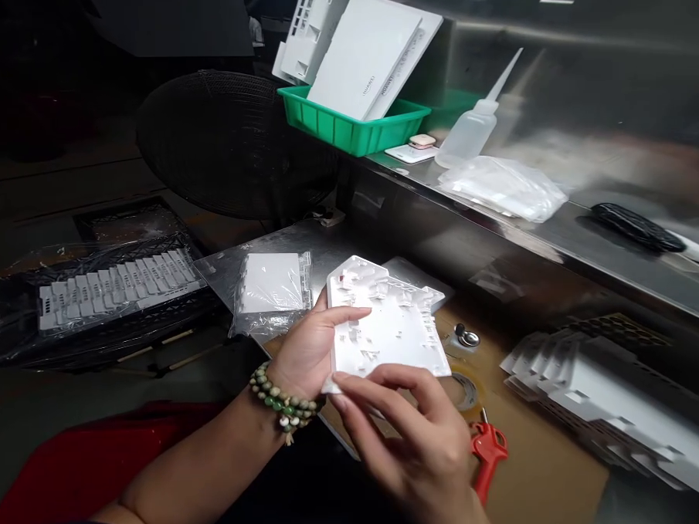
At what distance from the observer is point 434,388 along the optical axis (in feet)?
0.552

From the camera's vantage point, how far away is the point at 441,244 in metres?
0.761

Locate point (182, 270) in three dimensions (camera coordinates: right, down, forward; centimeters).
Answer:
(-66.4, 4.3, 95.6)

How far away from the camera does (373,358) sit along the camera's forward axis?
24.6 centimetres

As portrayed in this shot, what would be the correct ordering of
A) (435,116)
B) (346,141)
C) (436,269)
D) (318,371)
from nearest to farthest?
(318,371), (346,141), (435,116), (436,269)

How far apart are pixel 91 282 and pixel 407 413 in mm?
1241

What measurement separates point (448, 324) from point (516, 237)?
1.363ft

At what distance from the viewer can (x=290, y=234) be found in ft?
2.715

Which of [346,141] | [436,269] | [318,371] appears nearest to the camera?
[318,371]

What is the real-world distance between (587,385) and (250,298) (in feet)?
2.168

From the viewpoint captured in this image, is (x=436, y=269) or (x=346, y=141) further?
(x=436, y=269)

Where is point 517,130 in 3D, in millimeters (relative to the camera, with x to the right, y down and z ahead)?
(279, -290, 402)

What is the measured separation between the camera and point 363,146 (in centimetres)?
41.7

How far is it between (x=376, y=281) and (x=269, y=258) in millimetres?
442

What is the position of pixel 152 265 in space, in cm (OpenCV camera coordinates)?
(-77.3, 2.1, 94.5)

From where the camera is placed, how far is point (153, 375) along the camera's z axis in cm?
114.3

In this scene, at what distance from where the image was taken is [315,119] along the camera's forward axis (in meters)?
0.435

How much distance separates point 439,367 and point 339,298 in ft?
0.692

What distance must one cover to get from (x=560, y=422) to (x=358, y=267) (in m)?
0.641

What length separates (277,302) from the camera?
1.823 ft

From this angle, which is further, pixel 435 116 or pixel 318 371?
pixel 435 116

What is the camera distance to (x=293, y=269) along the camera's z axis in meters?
0.652
